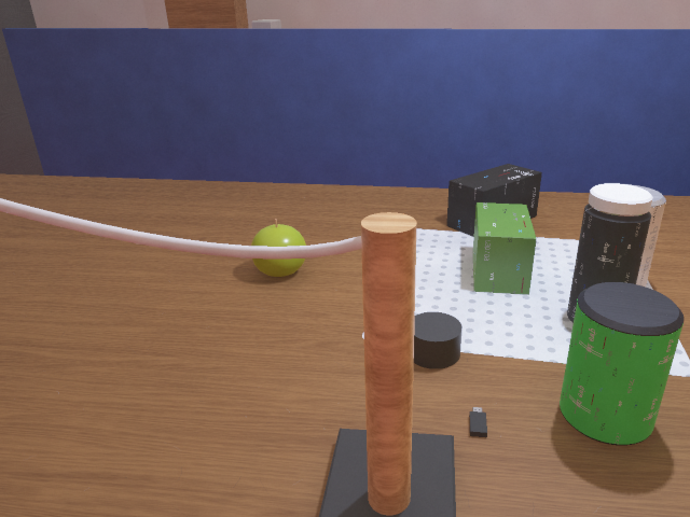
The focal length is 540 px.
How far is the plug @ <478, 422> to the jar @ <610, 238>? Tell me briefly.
About 21.7 cm apart.

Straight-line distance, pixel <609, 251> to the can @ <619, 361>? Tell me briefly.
approx 15.8 cm

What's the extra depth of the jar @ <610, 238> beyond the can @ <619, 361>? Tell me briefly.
About 11.8 cm.

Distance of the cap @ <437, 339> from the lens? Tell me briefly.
Roughly 49.1 cm.

